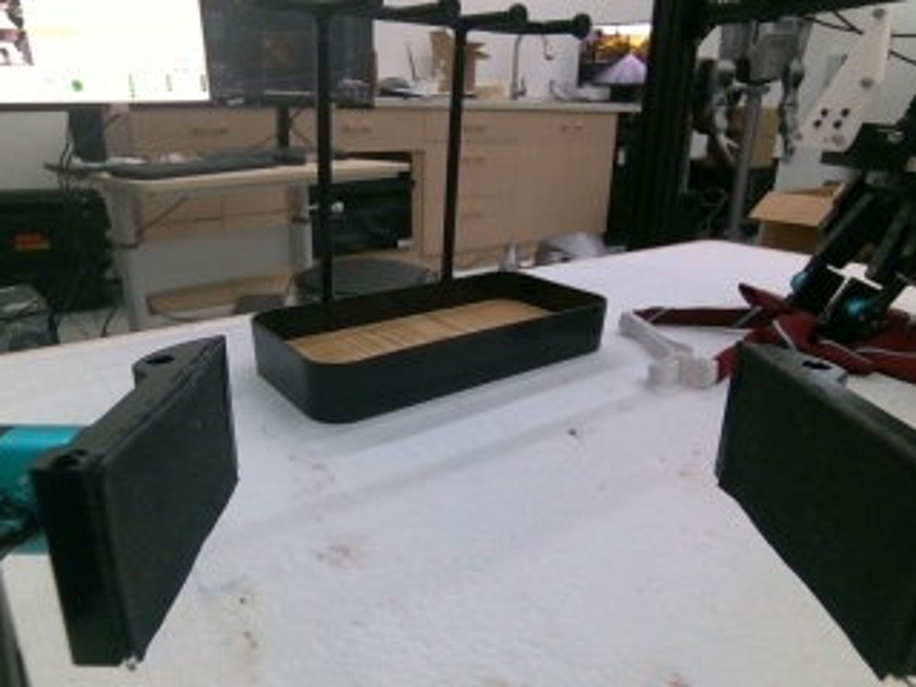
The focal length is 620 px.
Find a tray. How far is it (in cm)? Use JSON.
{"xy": [439, 359], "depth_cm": 30.7}
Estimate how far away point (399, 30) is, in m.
3.01
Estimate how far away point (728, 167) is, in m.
3.47
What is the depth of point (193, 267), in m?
1.88
